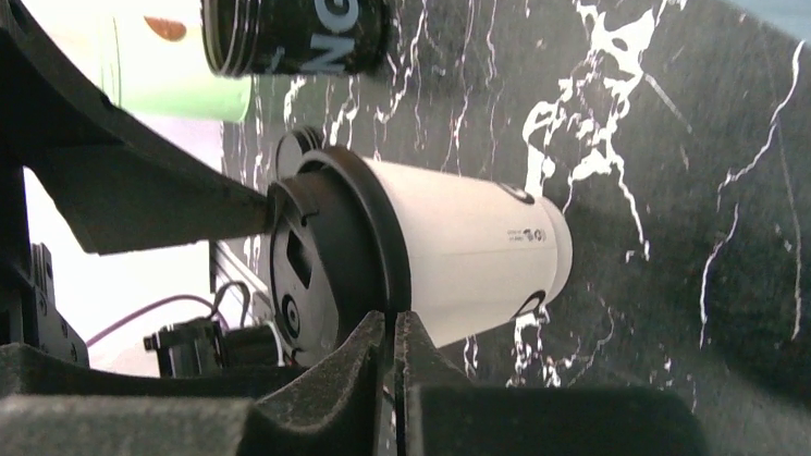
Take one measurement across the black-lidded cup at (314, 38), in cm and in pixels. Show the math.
Physical size: about 11.9 cm
Edge pixels: (204, 38), (383, 38)
Size in the image = 383 - 204 = 179 px
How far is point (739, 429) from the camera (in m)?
0.170
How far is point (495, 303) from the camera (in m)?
0.189
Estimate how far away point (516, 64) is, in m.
0.238
